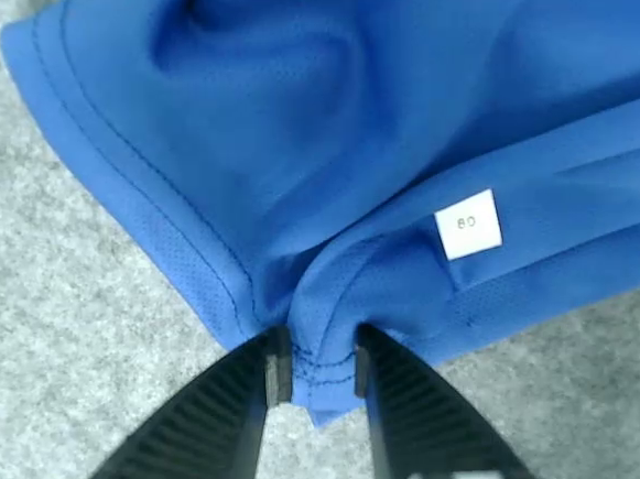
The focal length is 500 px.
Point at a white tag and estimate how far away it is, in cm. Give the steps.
Position in the image: (466, 225)
Endpoints: (440, 234), (496, 216)
Apparent span = √((496 − 440)² + (234 − 216)²) = 59 px
Real span ≈ 1.5 cm
Depth = focal length × real span ÷ apparent span = 500 × 1.5 ÷ 59 = 12.7 cm
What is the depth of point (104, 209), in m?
0.13
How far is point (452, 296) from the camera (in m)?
0.14
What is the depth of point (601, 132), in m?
0.12
